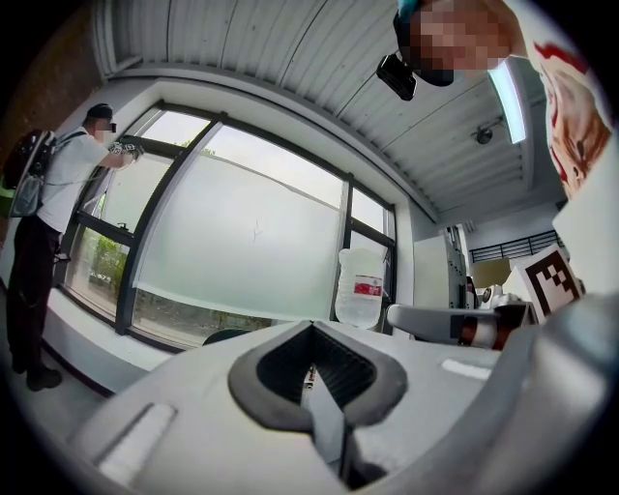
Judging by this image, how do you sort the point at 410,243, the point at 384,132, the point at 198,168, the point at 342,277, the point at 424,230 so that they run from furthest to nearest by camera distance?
the point at 424,230 → the point at 410,243 → the point at 384,132 → the point at 198,168 → the point at 342,277

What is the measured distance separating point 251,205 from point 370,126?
5.127 feet

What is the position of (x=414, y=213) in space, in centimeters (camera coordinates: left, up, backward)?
(-151.7, 53.6, -187.8)

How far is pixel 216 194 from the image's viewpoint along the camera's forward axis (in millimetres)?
1028

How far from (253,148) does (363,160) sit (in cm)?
121.5

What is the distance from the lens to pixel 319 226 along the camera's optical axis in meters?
1.435

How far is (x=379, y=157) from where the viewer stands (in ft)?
4.944

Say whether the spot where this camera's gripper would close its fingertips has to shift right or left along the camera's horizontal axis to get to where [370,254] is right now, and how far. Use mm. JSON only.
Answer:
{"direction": "right", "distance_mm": 304}

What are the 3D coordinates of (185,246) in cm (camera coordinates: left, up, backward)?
(92.5, 2.3, -86.7)

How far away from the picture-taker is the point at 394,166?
1.649m

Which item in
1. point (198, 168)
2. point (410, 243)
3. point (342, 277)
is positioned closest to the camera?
point (342, 277)

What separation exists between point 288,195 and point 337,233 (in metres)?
0.625

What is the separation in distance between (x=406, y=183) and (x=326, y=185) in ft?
3.896

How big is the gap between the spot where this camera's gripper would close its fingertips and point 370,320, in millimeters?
707

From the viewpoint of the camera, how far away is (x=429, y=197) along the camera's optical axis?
6.779ft

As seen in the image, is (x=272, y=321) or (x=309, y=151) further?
(x=309, y=151)

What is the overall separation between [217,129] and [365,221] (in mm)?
2001

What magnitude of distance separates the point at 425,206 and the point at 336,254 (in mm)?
1928

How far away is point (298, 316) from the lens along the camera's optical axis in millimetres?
1172

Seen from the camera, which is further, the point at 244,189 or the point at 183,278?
the point at 244,189

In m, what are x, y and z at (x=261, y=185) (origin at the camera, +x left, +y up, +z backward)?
(0.460, 0.584, -1.226)

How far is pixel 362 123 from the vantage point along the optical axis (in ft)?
4.229

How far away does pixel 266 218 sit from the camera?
1.197m

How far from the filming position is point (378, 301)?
2.325 feet

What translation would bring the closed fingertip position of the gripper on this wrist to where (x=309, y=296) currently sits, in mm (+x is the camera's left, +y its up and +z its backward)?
(36, -364, -1140)

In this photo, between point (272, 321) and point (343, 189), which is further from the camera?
point (343, 189)

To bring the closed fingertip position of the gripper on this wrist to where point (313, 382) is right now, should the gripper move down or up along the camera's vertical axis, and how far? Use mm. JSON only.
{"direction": "down", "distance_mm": 827}
